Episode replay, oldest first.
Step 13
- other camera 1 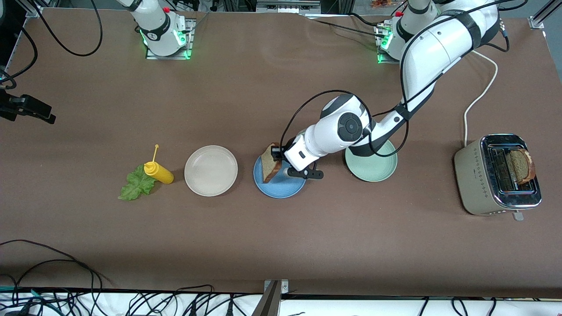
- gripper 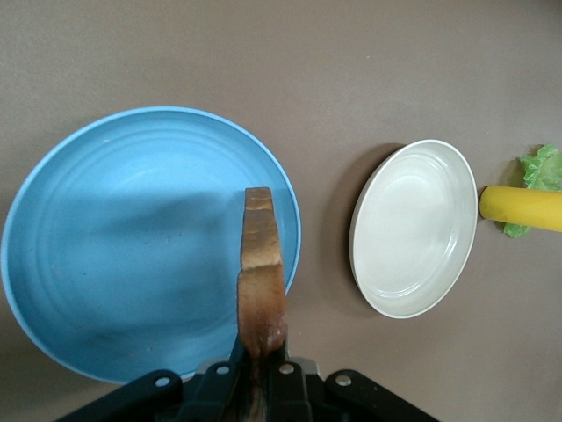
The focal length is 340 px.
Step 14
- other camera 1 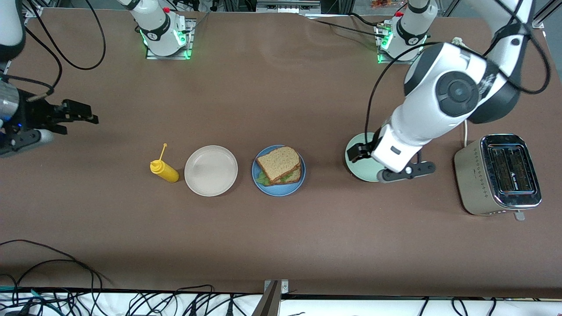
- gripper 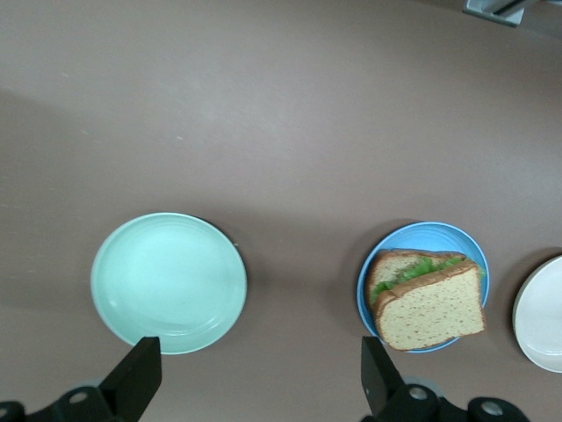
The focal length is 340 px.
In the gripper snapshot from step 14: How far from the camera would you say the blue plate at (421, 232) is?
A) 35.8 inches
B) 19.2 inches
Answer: B)
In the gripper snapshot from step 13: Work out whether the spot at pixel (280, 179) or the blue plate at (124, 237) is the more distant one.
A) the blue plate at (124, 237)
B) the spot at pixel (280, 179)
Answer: B)
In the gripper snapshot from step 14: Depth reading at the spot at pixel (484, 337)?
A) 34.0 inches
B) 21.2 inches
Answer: B)
